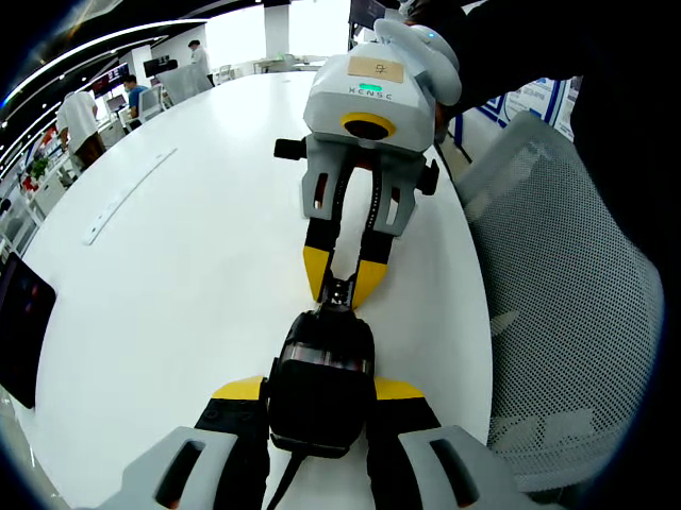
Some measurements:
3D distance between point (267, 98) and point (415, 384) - 88.1 centimeters.
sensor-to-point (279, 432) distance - 8.0 centimeters.
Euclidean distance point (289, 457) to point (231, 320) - 12.7 centimeters.
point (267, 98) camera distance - 61.7 centimeters.
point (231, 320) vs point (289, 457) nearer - Point (289, 457).
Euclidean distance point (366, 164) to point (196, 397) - 24.0 centimeters.
